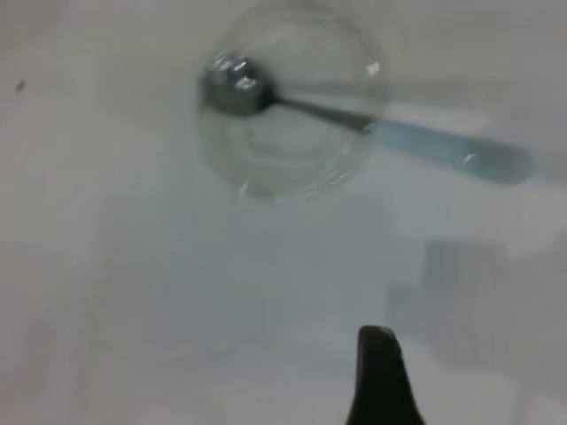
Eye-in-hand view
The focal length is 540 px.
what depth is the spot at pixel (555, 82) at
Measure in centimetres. It's about 22.5 centimetres away.
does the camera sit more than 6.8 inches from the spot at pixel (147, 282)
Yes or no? Yes.
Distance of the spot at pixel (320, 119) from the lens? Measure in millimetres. 254 millimetres from the camera.
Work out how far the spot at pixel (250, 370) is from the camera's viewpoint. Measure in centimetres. Approximately 27.5 centimetres.
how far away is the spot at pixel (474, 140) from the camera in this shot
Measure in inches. It's roughly 9.3 inches from the lens.
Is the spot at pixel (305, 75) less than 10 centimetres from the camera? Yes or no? No.
